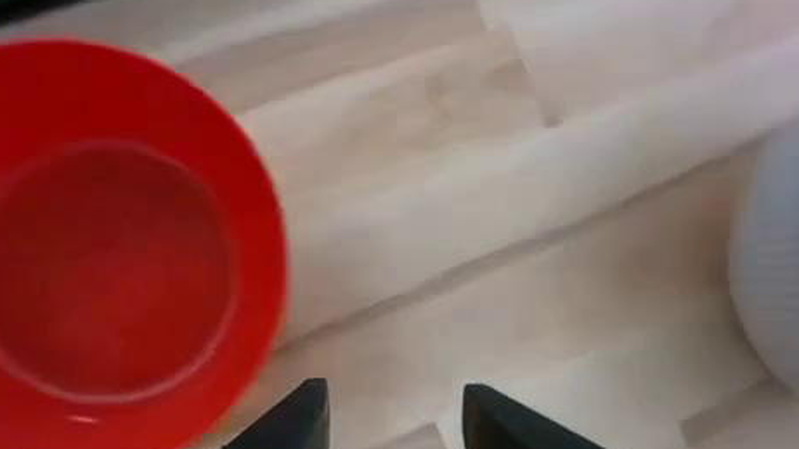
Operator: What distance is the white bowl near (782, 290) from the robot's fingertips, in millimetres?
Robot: Approximately 144 millimetres.
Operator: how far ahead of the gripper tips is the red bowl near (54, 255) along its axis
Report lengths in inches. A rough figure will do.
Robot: Approximately 3 inches.
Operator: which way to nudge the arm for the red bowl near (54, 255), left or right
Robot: Left.
